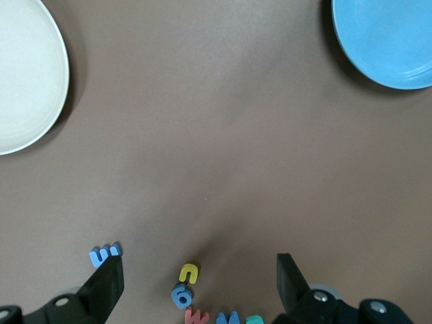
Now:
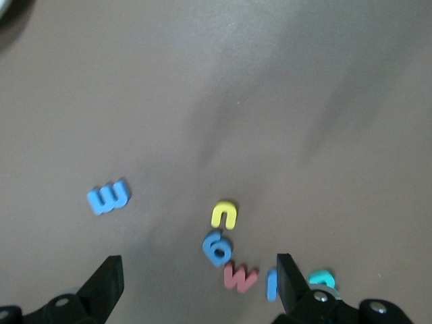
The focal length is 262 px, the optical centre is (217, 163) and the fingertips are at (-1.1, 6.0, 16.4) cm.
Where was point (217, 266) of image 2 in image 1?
[181, 309]
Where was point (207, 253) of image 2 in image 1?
[174, 299]
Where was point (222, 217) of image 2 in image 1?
[187, 275]
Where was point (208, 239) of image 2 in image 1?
[176, 289]
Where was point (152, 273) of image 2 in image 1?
[131, 310]
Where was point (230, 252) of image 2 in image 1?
[191, 299]
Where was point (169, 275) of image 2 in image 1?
[144, 312]
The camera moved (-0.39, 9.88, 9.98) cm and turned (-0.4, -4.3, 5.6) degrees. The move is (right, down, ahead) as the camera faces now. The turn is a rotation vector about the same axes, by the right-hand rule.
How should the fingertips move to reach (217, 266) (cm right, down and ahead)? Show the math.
In image 1: (181, 309)
Lens distortion: small
With the camera's turn undone = (181, 309) rotated by (0.4, 4.3, -5.6) degrees = (215, 308)
Disparity in y = 308 - 266 = 42 px
Pixels from centre = 308 - 163 = 145 px
Depth = (focal length * move down - pixels from centre * move ahead) / disparity = (262 * 9.88 - 145 * 9.98) / 42 = (2588.56 - 1447.1) / 42 = 1141.46 / 42 = 27.2 cm
Right of the camera = (x - centre x) * depth / focal length = (217 - 217) * 27.2 / 262 = 0.0 cm
Down from the camera = (y - centre y) * depth / focal length = (266 - 163) * 27.2 / 262 = 10.7 cm
From the fingertips = (right, down, depth) - fingertips = (0.0, 10.7, 27.2) - (-1.1, 6.0, 16.4) = (1.1, 4.7, 10.8) cm
Would closing now pinch that exact spot? no
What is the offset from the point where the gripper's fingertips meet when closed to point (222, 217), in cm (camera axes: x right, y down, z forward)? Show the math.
In image 1: (187, 275)
Lens distortion: small
With the camera's turn undone = (187, 275) rotated by (0.4, 4.3, -5.6) degrees = (218, 274)
Disparity in y = 274 - 217 = 57 px
Pixels from centre = 274 - 163 = 111 px
Depth = (focal length * move down - pixels from centre * move ahead) / disparity = (262 * 9.88 - 111 * 9.98) / 57 = (2588.56 - 1107.78) / 57 = 1480.78 / 57 = 26.0 cm
Right of the camera = (x - centre x) * depth / focal length = (222 - 217) * 26.0 / 262 = 0.5 cm
Down from the camera = (y - centre y) * depth / focal length = (217 - 163) * 26.0 / 262 = 5.4 cm
From the fingertips = (right, down, depth) - fingertips = (0.5, 5.4, 26.0) - (-1.1, 6.0, 16.4) = (1.6, -0.6, 9.6) cm
Would closing now pinch that exact spot? no
